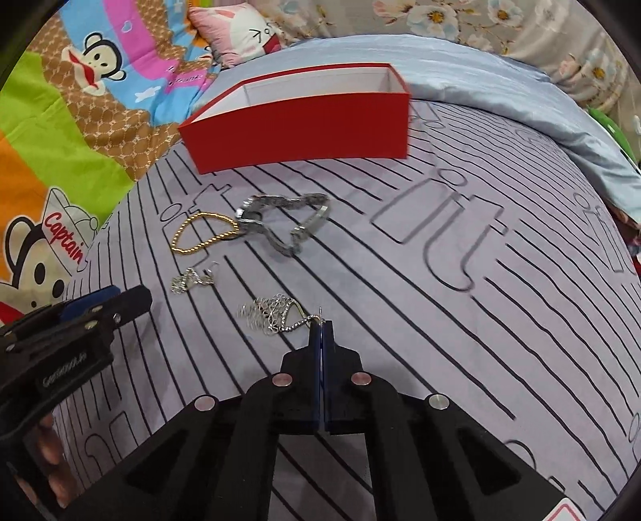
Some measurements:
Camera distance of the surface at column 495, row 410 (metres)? ~0.088 metres
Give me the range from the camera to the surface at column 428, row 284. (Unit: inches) ~5.3 inches
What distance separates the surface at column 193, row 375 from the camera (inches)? ~4.8 inches
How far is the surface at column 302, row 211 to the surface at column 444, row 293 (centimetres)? ~11.4 centimetres
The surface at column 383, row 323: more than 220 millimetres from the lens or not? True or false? false
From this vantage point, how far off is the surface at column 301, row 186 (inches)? ~7.8 inches
